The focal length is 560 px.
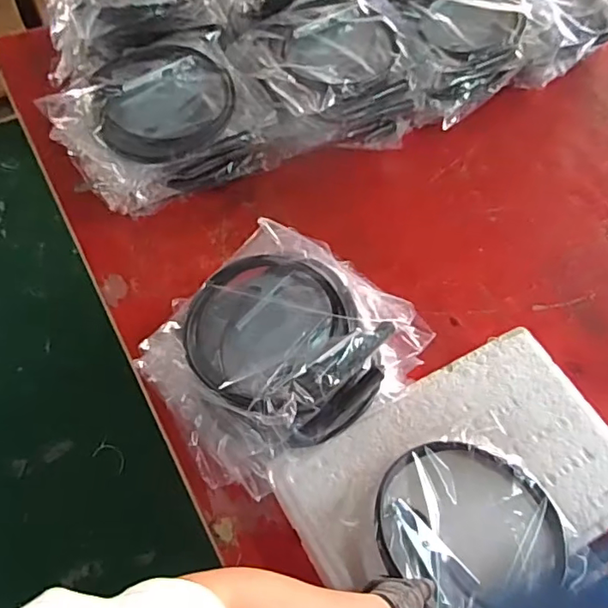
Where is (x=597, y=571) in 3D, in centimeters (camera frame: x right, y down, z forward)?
(33.2, 30.3, 59.1)

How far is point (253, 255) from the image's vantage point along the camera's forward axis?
775 millimetres

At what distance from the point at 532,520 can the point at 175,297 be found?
1.911 ft

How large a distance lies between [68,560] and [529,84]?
1.467 m

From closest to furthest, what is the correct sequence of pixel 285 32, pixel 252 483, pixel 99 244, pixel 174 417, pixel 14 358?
pixel 252 483, pixel 174 417, pixel 99 244, pixel 285 32, pixel 14 358

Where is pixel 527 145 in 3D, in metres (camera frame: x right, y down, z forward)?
(0.410, -0.282, 1.070)

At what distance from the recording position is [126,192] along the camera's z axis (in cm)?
88.3

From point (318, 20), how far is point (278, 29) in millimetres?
71

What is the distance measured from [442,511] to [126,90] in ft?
2.619

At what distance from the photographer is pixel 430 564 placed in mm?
581

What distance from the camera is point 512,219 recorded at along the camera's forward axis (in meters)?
0.987

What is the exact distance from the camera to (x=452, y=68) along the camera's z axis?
3.242ft

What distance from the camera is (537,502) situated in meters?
0.640

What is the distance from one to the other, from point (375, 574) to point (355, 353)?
268 millimetres

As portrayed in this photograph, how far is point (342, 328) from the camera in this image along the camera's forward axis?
731 millimetres

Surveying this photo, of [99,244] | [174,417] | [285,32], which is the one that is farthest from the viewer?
[285,32]

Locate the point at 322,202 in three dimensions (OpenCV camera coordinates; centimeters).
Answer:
(3.2, -16.5, 98.1)

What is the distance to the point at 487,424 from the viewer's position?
2.321ft

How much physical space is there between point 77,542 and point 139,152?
0.979 m

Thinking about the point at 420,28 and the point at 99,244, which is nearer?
the point at 99,244

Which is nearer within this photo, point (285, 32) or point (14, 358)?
point (285, 32)

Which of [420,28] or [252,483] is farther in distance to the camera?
[420,28]

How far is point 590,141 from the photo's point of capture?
1.074m
